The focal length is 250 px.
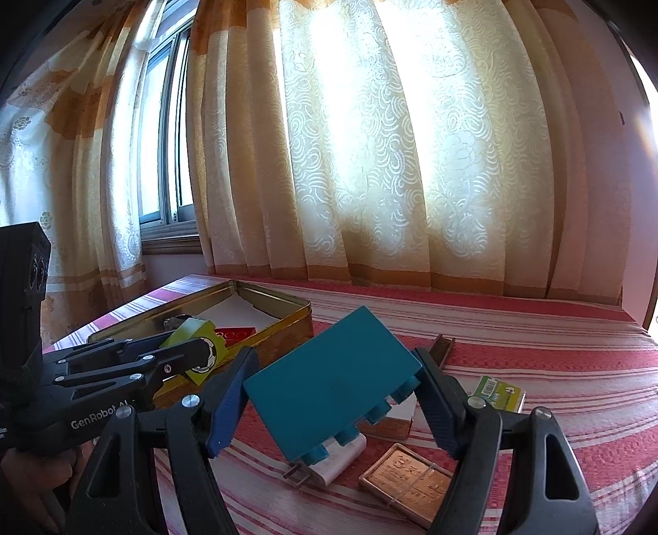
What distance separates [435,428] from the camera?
2.99 inches

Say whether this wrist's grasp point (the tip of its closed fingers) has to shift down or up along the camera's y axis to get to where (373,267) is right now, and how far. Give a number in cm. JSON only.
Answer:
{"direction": "up", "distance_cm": 6.9}

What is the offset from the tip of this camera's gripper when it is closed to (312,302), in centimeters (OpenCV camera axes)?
(-3.7, -0.2, 32.5)

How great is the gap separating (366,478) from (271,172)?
514 millimetres

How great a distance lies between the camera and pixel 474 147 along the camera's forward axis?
331 mm

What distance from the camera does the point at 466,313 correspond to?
37.1 cm

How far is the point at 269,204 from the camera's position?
50.4cm

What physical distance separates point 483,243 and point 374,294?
0.745 ft

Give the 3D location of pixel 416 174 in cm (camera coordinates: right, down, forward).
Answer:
(14.6, -18.8, 39.0)

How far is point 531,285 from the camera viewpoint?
1.269 ft

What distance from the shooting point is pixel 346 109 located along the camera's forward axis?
1.327ft

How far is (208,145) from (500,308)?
716 mm

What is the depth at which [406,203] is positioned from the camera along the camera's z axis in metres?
0.412

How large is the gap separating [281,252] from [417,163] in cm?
33.5

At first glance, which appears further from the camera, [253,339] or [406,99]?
[406,99]

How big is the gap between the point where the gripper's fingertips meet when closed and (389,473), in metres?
0.099

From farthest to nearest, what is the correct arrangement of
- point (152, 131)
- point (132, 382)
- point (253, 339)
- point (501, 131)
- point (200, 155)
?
1. point (152, 131)
2. point (200, 155)
3. point (501, 131)
4. point (253, 339)
5. point (132, 382)

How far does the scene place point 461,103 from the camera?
12.09 inches

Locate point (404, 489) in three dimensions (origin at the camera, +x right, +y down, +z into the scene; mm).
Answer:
(47, 132, 117)

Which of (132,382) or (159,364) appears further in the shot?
(159,364)

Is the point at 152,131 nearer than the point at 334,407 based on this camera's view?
No

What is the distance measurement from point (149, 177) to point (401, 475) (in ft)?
4.251

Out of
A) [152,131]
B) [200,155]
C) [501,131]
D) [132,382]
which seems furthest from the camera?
[152,131]

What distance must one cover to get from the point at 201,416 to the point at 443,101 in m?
0.505

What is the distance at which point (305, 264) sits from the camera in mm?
543

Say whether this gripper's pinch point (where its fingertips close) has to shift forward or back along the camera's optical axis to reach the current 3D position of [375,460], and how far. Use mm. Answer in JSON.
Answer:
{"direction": "forward", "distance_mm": 29}

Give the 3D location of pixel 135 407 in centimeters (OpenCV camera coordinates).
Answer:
(-9.1, 5.7, 8.0)
